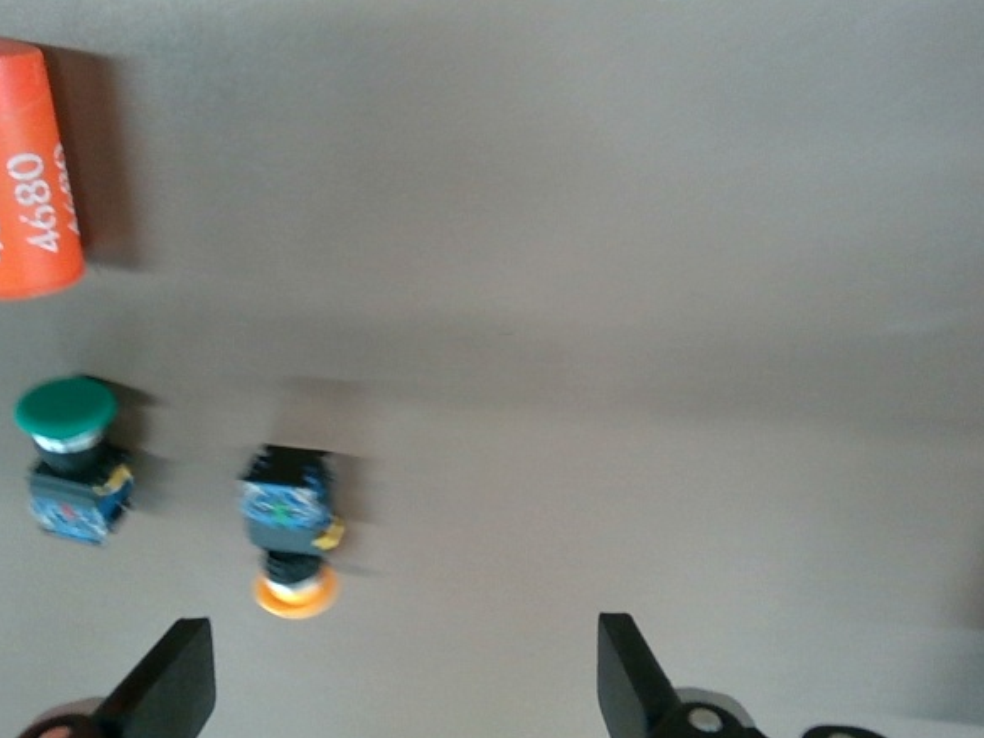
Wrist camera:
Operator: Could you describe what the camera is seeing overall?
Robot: A plain grey surface is seen between two dark gripper fingers at the bottom edge. On the left are two push-button switches, one with a green cap and one with an orange cap, and an orange cylinder marked 4680 is partly cut off at the upper left. The right side of the surface is empty.
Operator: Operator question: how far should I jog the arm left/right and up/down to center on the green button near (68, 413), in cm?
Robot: left by 15.6 cm; up by 3.8 cm
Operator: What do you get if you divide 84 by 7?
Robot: Dividing 84 by 7 gives 12.
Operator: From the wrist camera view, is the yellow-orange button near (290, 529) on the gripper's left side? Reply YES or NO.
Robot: YES
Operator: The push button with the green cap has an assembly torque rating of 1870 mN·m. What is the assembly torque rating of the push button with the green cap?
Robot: 1870 mN·m
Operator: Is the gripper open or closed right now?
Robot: It's open
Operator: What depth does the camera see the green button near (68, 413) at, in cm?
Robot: ~28.3 cm
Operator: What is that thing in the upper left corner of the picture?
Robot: An orange cylinder marked 4680
